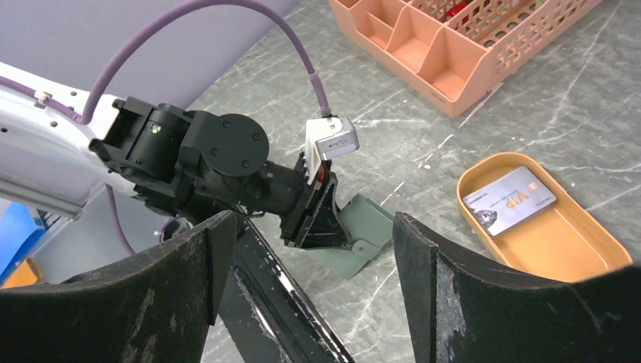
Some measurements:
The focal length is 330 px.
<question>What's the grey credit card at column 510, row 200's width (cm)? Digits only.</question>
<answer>5.8</answer>
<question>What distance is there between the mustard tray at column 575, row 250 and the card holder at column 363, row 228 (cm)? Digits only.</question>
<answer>24.6</answer>
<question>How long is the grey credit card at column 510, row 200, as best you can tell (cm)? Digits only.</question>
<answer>8.7</answer>
